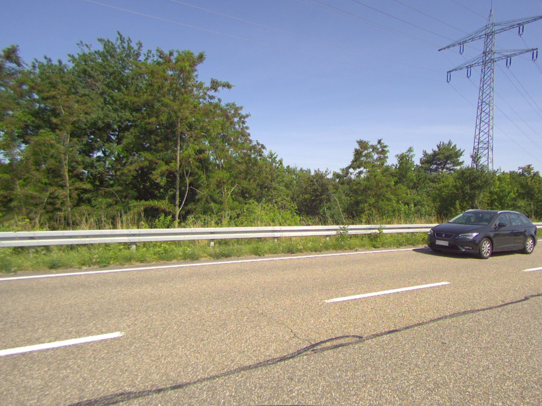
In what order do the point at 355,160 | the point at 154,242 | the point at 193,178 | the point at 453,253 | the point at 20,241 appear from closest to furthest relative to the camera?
the point at 20,241
the point at 154,242
the point at 453,253
the point at 193,178
the point at 355,160

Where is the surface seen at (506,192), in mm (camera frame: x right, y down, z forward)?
(22833, -1036, 31164)

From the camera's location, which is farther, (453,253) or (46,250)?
(453,253)

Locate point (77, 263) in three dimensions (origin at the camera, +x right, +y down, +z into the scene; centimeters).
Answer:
(-422, 127, 754)

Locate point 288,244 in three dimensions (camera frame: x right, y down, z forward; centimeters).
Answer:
(52, 120, 998)

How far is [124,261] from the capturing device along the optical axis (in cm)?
784

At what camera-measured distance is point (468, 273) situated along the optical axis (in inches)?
284

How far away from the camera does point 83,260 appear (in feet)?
24.9

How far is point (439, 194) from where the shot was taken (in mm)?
28712

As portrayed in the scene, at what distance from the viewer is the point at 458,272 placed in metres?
7.06

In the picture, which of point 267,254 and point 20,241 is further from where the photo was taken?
point 267,254

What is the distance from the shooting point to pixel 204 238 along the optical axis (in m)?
10.6

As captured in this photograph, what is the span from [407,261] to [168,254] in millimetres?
6047

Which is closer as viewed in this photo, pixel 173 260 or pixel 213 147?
pixel 173 260

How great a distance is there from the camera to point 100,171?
19.4 meters

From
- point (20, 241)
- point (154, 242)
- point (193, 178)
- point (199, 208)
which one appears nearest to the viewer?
point (20, 241)

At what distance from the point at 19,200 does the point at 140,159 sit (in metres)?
5.10

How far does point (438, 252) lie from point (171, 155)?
44.0 ft

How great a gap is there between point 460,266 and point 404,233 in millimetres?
4986

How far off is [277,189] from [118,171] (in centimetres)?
1226

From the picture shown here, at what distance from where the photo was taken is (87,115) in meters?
17.3

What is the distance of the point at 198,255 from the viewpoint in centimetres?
880

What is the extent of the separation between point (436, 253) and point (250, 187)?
16.7 meters
